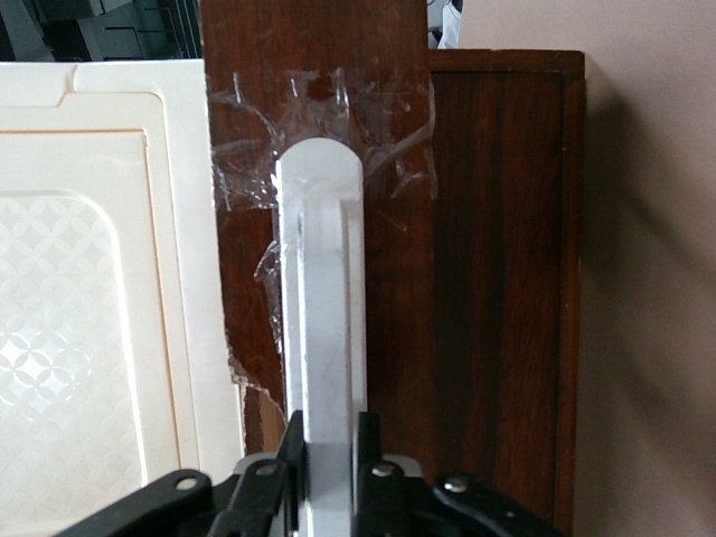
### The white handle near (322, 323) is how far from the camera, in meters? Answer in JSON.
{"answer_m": 0.132}

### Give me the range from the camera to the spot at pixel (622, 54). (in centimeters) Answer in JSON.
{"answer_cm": 22.4}

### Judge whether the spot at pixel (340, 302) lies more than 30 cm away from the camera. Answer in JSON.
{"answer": false}

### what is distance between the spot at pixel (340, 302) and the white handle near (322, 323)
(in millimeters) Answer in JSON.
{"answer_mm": 8}

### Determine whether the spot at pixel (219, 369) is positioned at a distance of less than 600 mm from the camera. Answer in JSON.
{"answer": true}

